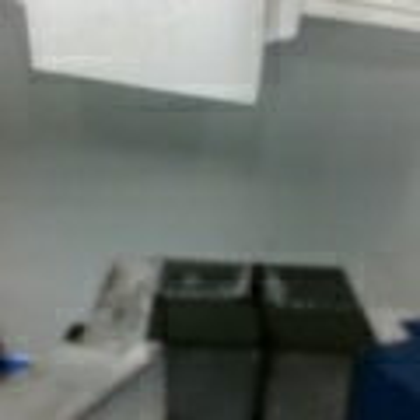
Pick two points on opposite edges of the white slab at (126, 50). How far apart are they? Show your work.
Real size ≈ 4.1 cm
Edges: (33, 50), (260, 50)
Size in the image = 260 − 33 = 227 px
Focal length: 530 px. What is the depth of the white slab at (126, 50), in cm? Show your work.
Distance from the camera = focal length × real size / size in the image = 530 × 4.1 / 227 = 9.6 cm
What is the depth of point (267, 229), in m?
0.15
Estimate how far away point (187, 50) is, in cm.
9.6
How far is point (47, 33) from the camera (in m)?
0.10
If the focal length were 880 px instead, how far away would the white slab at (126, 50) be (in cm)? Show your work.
Distance from the camera = focal length × real size / size in the image = 880 × 4.1 / 227 = 15.9 cm
